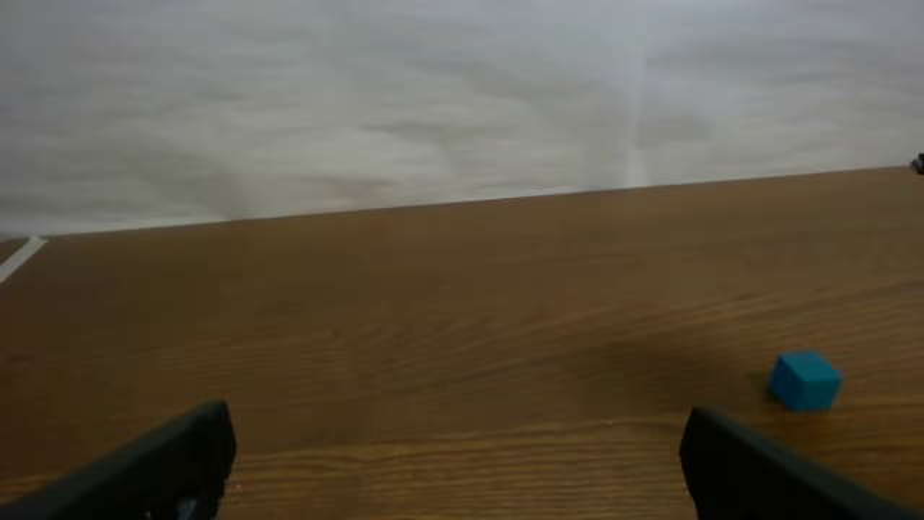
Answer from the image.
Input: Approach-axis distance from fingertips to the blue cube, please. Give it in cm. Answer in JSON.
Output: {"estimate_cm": 17.3}
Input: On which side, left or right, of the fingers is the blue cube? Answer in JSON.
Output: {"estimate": "right"}
